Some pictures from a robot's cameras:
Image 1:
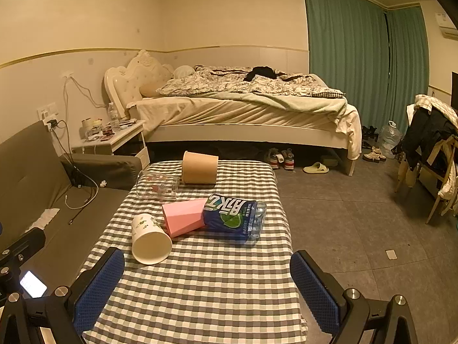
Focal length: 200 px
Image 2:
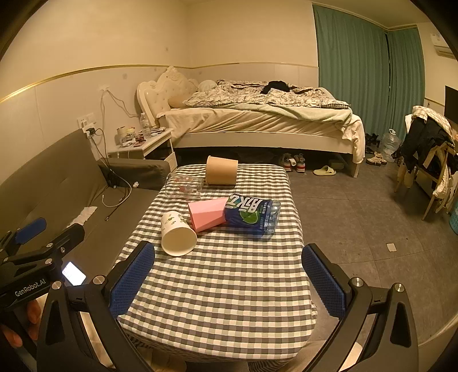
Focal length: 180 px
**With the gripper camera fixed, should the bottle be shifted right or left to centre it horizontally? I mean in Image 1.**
right

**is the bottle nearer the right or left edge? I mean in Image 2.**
left

